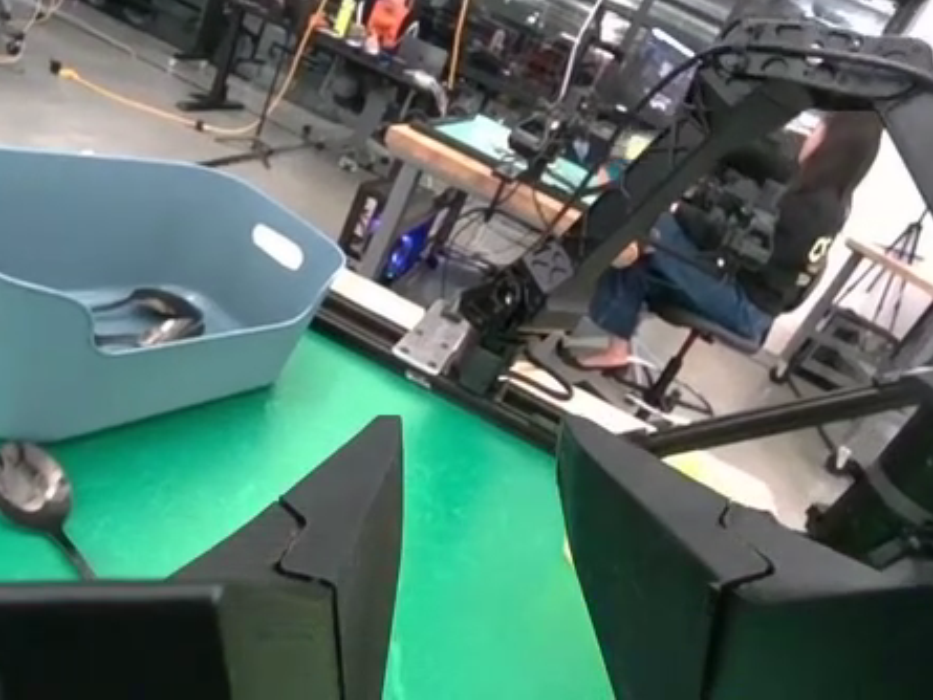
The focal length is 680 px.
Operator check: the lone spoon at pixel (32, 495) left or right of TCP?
left

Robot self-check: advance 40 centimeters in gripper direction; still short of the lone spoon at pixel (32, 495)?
No

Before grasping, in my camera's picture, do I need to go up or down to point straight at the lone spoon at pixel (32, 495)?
down

